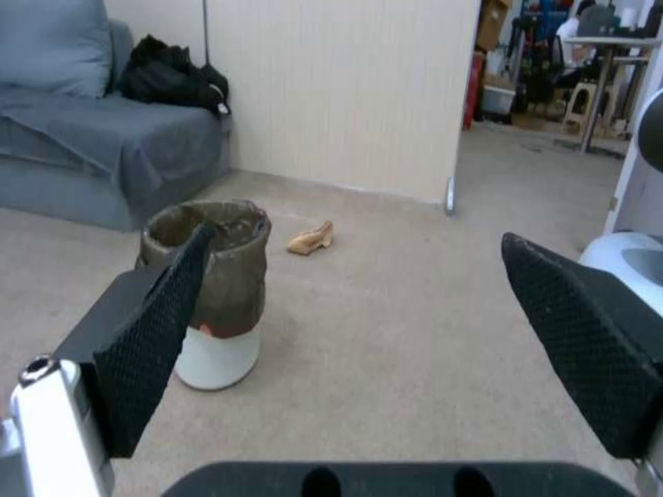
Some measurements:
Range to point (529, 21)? about 512.5 centimeters
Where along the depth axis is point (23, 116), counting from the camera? about 118.4 centimeters
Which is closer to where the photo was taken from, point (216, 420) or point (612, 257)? point (216, 420)
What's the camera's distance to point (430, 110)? about 167.0 centimeters
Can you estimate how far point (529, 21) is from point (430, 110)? about 474.4 centimeters
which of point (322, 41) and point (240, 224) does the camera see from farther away point (322, 41)
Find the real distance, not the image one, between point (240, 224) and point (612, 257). about 88.8 centimeters
